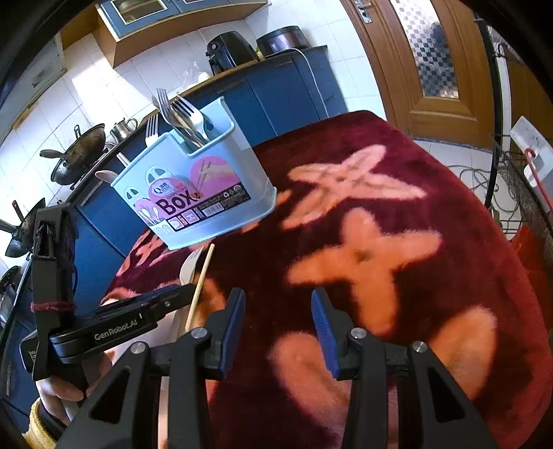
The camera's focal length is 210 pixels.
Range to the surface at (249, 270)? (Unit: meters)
Its depth is about 0.183 meters.
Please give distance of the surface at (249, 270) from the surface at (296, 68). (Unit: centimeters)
About 122.0 centimeters, straight-line.
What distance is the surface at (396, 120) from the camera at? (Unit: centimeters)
I'd estimate 112.3 centimeters.
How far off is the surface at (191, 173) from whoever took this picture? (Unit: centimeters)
That's 20.4 centimeters.
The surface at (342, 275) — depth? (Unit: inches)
Estimated at 5.4 inches.
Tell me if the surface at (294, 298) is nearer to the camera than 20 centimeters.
Yes.
